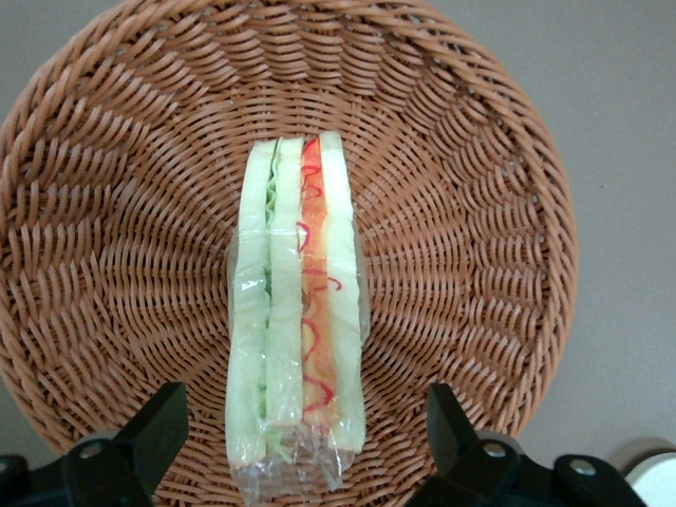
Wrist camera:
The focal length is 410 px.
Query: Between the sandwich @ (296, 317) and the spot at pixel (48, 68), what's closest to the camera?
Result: The sandwich @ (296, 317).
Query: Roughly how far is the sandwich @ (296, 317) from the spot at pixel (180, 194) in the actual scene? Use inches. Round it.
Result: Approx. 5 in.
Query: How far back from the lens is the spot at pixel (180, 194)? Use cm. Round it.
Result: Approx. 23 cm.
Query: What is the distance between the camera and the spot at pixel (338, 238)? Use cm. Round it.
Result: Approx. 16 cm.
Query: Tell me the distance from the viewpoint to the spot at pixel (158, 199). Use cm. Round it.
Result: Approx. 23 cm.
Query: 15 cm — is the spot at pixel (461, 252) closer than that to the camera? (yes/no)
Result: No.
